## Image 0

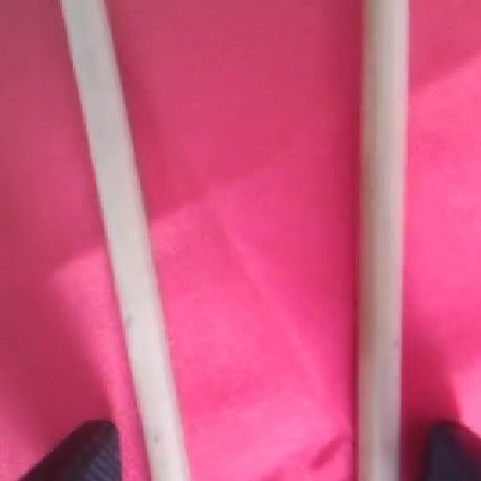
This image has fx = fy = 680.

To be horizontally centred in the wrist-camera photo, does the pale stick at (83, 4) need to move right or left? right
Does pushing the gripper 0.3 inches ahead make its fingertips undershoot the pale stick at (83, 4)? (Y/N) Y
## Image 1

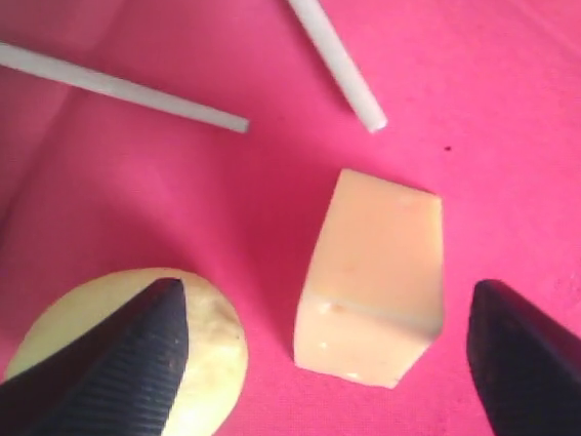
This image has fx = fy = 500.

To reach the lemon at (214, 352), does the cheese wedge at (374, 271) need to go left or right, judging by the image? left
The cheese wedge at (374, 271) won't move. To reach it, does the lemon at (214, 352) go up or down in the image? up
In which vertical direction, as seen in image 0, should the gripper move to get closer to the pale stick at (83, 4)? up
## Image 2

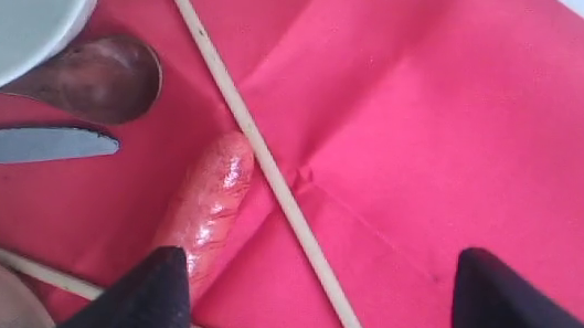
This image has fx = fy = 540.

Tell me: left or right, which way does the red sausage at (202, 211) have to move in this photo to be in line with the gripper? right
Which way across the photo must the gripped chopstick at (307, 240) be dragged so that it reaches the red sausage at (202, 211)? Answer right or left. left
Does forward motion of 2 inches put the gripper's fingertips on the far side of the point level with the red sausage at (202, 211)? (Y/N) N
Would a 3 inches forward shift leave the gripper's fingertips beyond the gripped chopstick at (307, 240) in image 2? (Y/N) N
